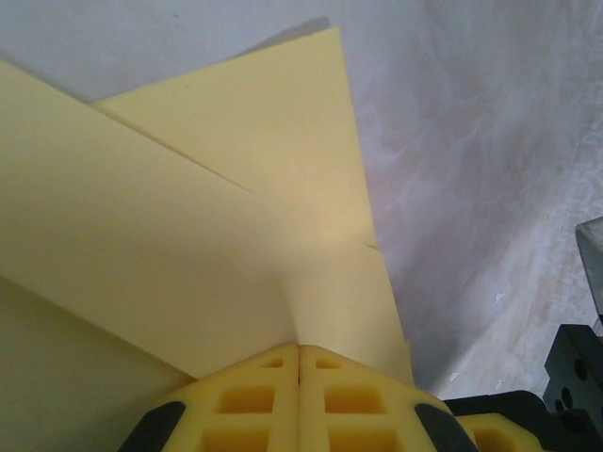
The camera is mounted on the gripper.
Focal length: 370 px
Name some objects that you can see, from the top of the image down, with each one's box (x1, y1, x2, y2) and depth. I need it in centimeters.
- yellow paper sheet: [94, 28, 376, 246], 7.7 cm
- yellow paper sheet: [0, 62, 411, 381], 7.2 cm

